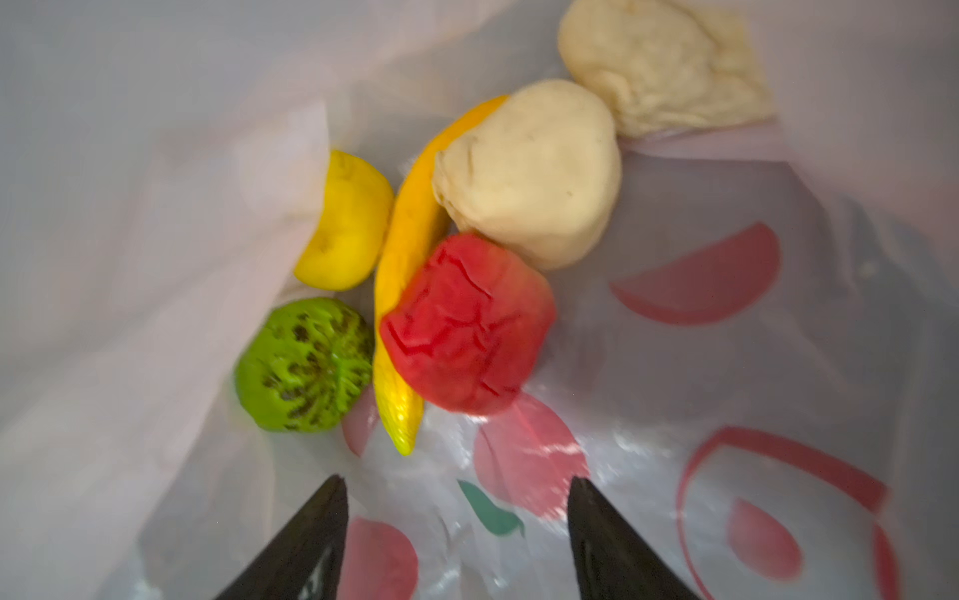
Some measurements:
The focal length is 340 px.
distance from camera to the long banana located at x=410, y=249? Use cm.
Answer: 17.6
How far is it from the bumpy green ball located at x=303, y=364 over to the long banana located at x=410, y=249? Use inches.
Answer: 2.9
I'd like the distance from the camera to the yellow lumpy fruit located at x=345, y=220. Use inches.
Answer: 6.6
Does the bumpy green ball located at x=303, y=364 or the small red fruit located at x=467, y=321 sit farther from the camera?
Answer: bumpy green ball
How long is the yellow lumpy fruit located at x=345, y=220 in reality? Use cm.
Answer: 6.9
